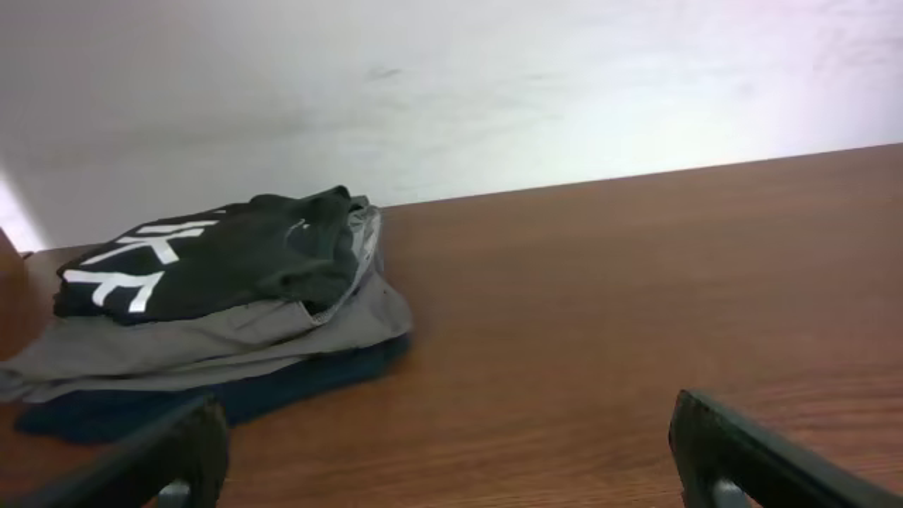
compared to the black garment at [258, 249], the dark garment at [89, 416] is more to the left in this shot.
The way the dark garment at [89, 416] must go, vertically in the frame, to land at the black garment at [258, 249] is up.
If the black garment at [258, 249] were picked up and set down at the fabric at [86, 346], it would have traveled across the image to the left.
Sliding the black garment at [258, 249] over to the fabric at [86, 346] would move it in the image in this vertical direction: down.
